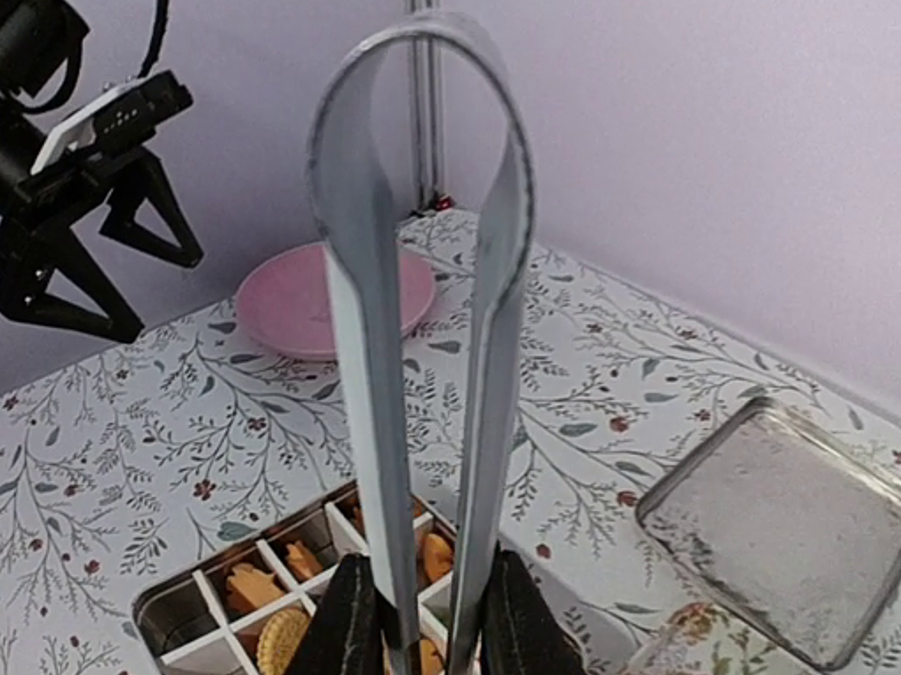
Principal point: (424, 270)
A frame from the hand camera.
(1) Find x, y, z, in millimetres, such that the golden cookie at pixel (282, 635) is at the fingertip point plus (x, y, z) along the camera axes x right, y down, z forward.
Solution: (-72, 133, 166)
